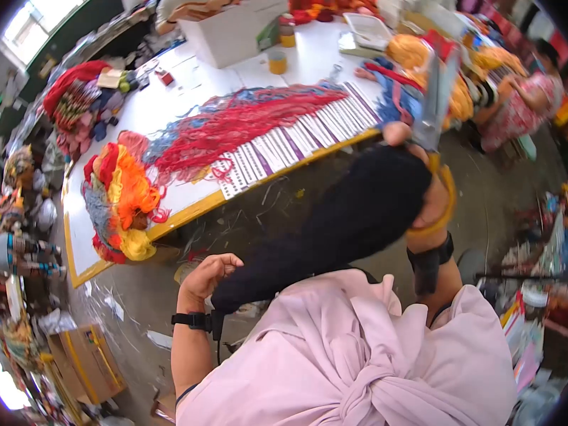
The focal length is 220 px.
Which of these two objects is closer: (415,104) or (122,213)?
(122,213)

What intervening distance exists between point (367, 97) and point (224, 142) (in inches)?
23.65

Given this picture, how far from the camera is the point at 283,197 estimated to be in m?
1.36

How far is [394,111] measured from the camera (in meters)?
0.73

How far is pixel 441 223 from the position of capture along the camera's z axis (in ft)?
0.64

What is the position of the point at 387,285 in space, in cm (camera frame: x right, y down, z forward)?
(24.1, 16.8, 44.8)

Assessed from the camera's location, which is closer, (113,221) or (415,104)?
(113,221)

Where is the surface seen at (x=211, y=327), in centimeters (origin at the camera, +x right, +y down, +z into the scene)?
(-15.3, 24.3, 40.0)

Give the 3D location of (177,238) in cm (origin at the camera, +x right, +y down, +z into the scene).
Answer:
(-74.0, 17.7, 138.6)

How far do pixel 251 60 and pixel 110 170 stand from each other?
0.81 m

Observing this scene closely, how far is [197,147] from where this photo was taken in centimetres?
74.3

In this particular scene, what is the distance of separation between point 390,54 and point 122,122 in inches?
56.01

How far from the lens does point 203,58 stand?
87.3cm

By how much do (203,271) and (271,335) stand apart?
0.18 metres

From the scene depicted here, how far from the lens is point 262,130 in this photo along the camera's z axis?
75.9 cm

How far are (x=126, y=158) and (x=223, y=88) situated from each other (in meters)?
0.53

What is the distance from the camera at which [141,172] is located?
0.77 meters

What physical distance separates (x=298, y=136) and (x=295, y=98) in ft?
0.59

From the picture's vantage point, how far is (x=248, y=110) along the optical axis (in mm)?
774

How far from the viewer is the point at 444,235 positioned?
23.7 centimetres
